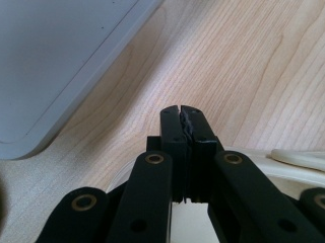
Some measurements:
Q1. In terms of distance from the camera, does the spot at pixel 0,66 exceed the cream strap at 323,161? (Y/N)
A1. N

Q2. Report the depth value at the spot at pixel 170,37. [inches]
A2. about 6.7 inches

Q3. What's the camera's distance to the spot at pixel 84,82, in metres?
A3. about 0.141 metres

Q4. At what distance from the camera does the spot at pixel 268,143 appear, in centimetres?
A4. about 16.9 centimetres

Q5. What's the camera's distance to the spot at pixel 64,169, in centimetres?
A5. about 13.9 centimetres

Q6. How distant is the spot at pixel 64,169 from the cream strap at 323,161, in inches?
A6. about 7.2 inches

